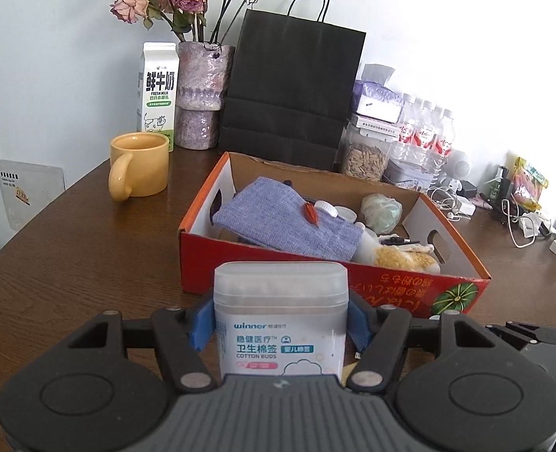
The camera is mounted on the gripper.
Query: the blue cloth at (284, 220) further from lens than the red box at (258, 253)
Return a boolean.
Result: true
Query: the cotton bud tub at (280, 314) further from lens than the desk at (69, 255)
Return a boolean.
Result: false
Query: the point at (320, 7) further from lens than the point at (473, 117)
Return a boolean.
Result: false
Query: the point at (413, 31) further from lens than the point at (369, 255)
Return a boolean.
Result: true
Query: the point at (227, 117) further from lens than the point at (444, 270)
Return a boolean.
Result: true
